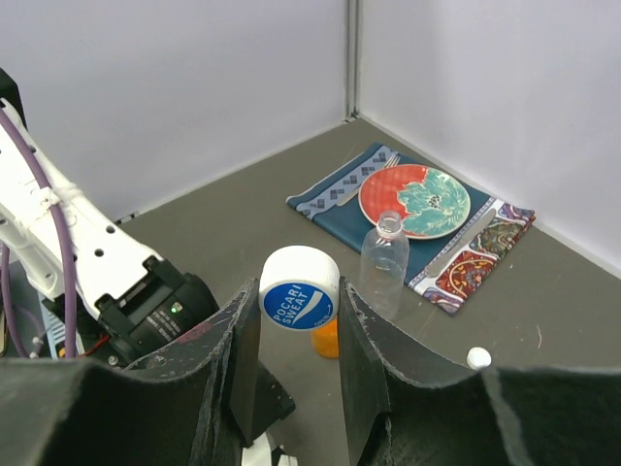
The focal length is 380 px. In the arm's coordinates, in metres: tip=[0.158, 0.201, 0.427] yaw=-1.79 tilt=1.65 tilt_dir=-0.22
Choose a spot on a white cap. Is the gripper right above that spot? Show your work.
White cap: at (299, 287)
Going straight down, the gripper lands at: (300, 287)
Offset right in the picture ≈ 0.001 m
Offset up in the picture ≈ -0.013 m
Picture right, in the arm's axes = (cos(yaw), sin(yaw)) = (cos(-1.79), sin(-1.79)) = (-0.217, -0.976)
Picture up, in the arm's axes = (-sin(yaw), cos(yaw)) = (0.976, -0.217)
Move = offset right · picture right + offset up · picture up = 0.001 · (-0.217, -0.976) + (-0.013) · (0.976, -0.217) = (-0.013, 0.002) m
Target = tip + move = (0.158, 0.201) + (-0.013, 0.002) = (0.145, 0.203) m
Distance to move = √((-0.013)² + 0.002²) = 0.013 m
Lined up (within 0.02 m)? 0.013 < 0.02, so yes
